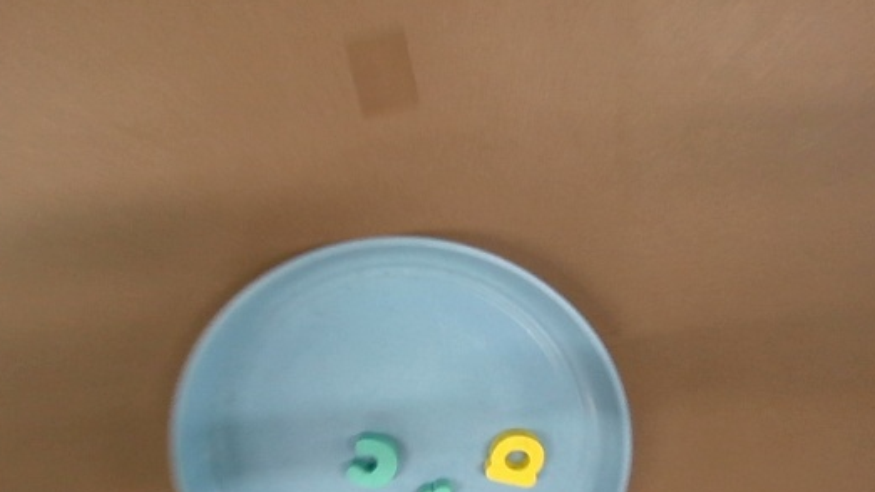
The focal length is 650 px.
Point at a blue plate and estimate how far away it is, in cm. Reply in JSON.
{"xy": [427, 343], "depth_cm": 28.6}
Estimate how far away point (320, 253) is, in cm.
25.7
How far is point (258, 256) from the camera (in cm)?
27.8
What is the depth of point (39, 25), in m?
0.251
